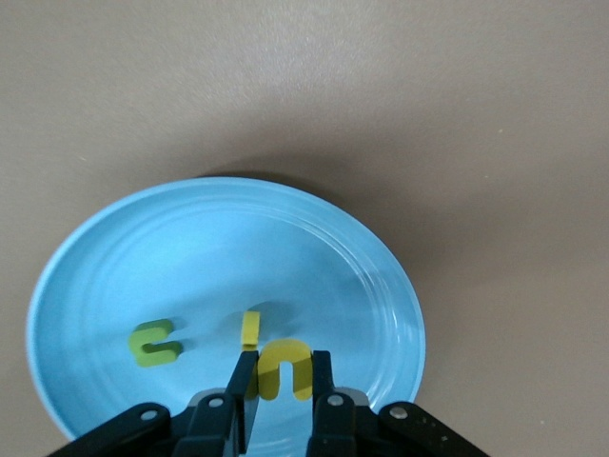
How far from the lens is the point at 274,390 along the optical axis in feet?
0.48

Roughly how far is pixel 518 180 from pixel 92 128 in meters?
0.21

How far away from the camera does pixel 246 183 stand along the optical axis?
15.6 cm

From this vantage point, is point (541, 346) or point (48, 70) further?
point (541, 346)

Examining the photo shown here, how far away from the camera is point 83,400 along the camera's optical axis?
0.20m

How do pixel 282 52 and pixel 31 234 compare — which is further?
pixel 31 234

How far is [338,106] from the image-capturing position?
17.3cm

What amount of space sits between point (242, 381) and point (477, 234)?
14.2 centimetres

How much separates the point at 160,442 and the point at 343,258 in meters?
0.11

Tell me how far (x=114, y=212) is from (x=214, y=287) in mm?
61

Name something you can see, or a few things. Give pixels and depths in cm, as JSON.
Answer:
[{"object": "blue plate", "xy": [114, 276], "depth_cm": 18.5}]

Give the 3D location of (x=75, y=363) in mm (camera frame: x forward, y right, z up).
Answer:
(193, -122, -69)

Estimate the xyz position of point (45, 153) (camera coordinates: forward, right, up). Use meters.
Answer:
(0.172, -0.124, 0.037)

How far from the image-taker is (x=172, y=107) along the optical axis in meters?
0.17

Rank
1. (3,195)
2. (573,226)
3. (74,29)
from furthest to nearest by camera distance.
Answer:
(573,226) > (3,195) > (74,29)

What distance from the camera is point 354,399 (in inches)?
5.11

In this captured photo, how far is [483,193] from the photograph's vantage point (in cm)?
19.1

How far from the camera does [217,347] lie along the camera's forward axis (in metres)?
0.20
